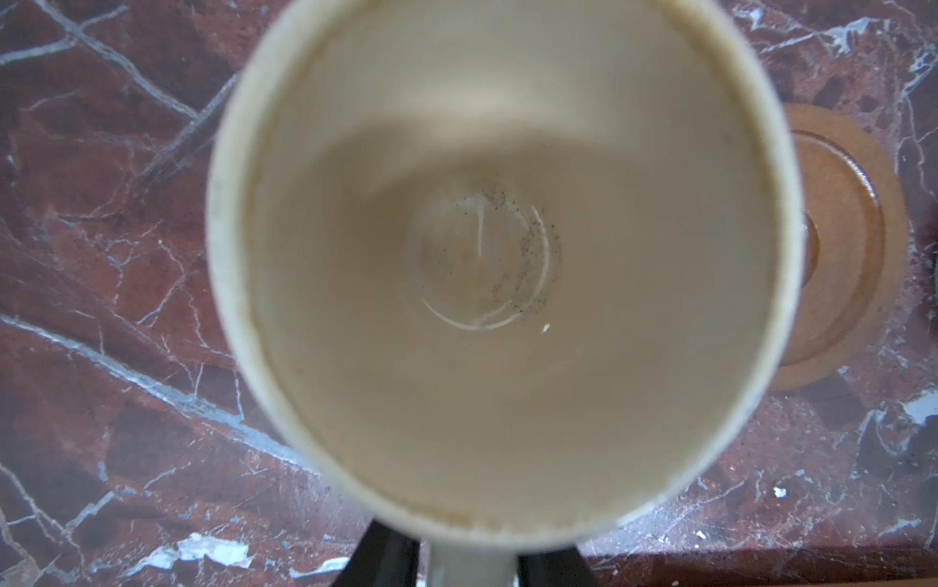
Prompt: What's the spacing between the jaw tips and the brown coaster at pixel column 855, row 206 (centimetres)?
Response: 18.7 cm.

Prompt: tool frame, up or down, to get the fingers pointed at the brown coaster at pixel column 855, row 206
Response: Up.

